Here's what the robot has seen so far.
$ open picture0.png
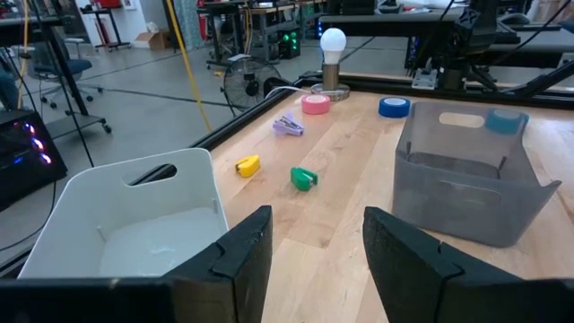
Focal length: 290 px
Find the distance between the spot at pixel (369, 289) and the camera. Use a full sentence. Measured from the camera, the spot at pixel (369, 289) is 25.6 centimeters away.
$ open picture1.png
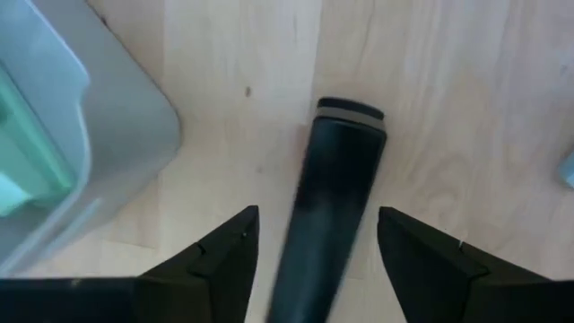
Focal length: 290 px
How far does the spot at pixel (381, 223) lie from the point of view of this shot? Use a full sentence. Seen from the camera, the spot at pixel (381, 223) lies at a depth of 10.1 centimeters.
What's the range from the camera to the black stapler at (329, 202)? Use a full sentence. The black stapler at (329, 202) lies at roughly 14.5 centimeters from the camera.
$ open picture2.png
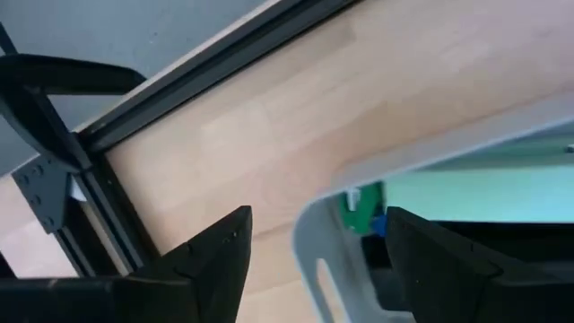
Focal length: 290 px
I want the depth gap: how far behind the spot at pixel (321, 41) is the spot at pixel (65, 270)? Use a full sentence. Behind the spot at pixel (321, 41), at a greater camera distance, sits the spot at pixel (65, 270), by 10.6 centimeters.
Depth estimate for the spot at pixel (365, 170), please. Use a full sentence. The z-distance from the camera to the spot at pixel (365, 170) is 16.5 centimeters.
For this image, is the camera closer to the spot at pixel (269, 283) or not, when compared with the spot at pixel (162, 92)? No.
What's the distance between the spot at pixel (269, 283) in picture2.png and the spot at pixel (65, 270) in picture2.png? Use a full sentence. A straight line from the spot at pixel (269, 283) in picture2.png to the spot at pixel (65, 270) in picture2.png would be 21.3 centimeters long.
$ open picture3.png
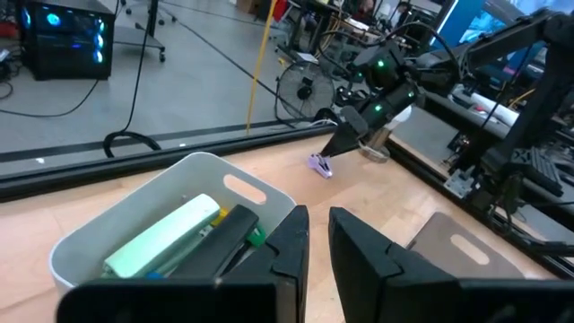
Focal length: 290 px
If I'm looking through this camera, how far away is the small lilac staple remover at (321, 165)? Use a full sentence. The camera sees the small lilac staple remover at (321, 165) at a depth of 56.6 centimeters.
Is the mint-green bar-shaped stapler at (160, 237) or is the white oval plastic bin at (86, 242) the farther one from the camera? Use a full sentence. Depth comparison of the mint-green bar-shaped stapler at (160, 237) and the white oval plastic bin at (86, 242): the farther is the mint-green bar-shaped stapler.
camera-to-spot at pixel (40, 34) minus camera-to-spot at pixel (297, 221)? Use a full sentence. Behind the spot at pixel (297, 221), at a greater camera distance, sits the spot at pixel (40, 34), by 179.0 centimeters.
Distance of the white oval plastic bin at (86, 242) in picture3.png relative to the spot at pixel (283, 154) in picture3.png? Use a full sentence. The distance separating the spot at pixel (283, 154) in picture3.png and the white oval plastic bin at (86, 242) in picture3.png is roughly 38.9 centimeters.
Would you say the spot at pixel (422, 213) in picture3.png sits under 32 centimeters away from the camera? No.
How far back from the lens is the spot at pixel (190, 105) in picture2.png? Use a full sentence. The spot at pixel (190, 105) in picture2.png sits 21.3 centimeters from the camera.
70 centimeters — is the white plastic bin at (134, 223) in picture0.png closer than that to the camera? Yes.
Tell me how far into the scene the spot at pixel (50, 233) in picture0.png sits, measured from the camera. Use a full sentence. The z-distance from the camera to the spot at pixel (50, 233) in picture0.png is 22.9 centimeters.
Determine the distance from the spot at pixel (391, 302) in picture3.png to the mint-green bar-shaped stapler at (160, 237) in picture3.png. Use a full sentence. In the real scene, the spot at pixel (391, 302) in picture3.png and the mint-green bar-shaped stapler at (160, 237) in picture3.png are separated by 25.8 centimeters, point to point.
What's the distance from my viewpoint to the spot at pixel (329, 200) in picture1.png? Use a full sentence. The distance from the camera to the spot at pixel (329, 200) in picture1.png comes out to 14.5 centimeters.
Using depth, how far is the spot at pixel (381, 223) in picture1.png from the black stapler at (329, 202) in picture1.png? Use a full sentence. distance from the spot at pixel (381, 223) in picture1.png to the black stapler at (329, 202) in picture1.png is roughly 4.6 centimeters
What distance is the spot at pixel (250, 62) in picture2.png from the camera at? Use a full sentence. The image puts the spot at pixel (250, 62) in picture2.png at a depth of 18.9 centimeters.
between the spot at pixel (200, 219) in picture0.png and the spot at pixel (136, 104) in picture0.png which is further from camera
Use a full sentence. In terms of distance to the camera, between the spot at pixel (200, 219) in picture0.png and the spot at pixel (136, 104) in picture0.png the larger belongs to the spot at pixel (136, 104) in picture0.png.
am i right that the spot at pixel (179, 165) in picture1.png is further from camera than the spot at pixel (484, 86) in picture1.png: Yes.
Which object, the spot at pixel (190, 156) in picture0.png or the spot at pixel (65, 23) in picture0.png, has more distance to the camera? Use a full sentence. Comparing how far the spot at pixel (190, 156) in picture0.png and the spot at pixel (65, 23) in picture0.png are from the camera, the farther is the spot at pixel (65, 23) in picture0.png.
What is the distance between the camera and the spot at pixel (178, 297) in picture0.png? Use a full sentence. Along the camera's viewing axis, the spot at pixel (178, 297) in picture0.png is 3.6 centimeters out.
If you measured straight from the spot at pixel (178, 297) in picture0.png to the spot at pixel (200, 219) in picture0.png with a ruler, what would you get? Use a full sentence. In the real scene, the spot at pixel (178, 297) in picture0.png and the spot at pixel (200, 219) in picture0.png are separated by 32.1 centimeters, point to point.
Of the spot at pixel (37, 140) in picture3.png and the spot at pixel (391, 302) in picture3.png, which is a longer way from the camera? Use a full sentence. Of the spot at pixel (37, 140) in picture3.png and the spot at pixel (391, 302) in picture3.png, the one sitting further away is the spot at pixel (37, 140) in picture3.png.
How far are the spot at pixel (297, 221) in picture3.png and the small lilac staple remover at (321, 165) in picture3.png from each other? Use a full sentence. Taking depth into account, the spot at pixel (297, 221) in picture3.png and the small lilac staple remover at (321, 165) in picture3.png are 48.0 centimeters apart.
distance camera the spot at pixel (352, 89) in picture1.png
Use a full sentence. Along the camera's viewing axis, the spot at pixel (352, 89) in picture1.png is 15.9 centimeters out.
